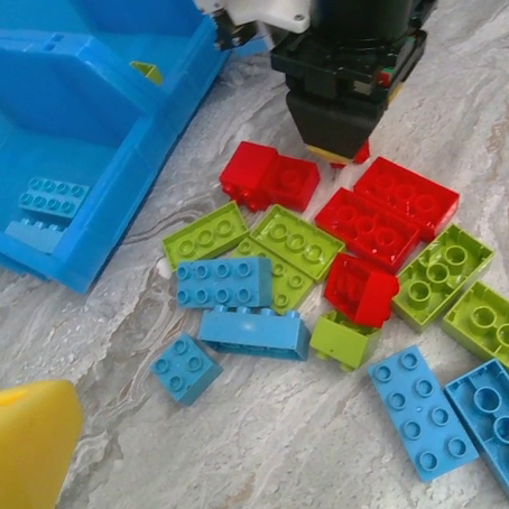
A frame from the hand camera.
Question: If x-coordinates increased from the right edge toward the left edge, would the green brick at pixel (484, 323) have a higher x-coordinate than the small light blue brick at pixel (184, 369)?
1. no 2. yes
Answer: 1

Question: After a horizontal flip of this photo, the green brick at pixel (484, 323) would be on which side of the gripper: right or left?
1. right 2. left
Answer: 2

